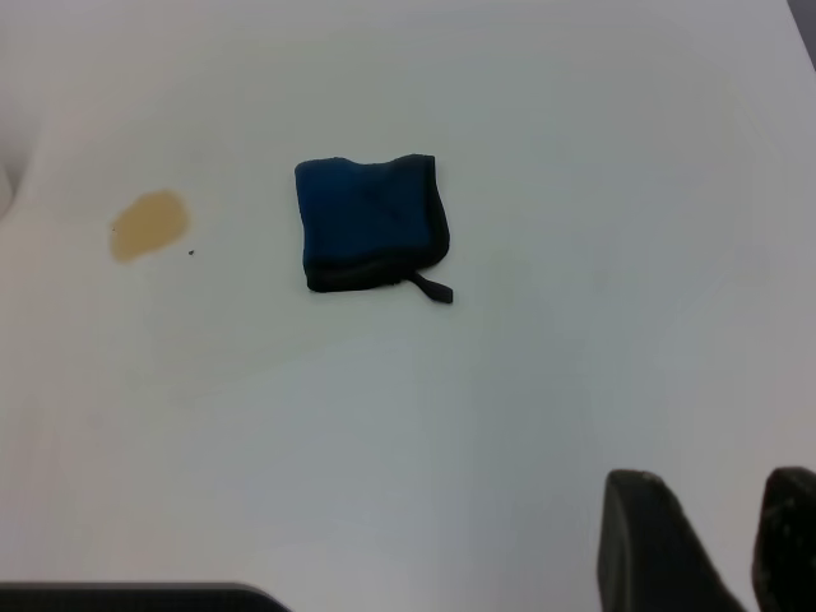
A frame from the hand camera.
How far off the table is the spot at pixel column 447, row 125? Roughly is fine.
0.00 meters
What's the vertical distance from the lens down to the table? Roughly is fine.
0.45 meters
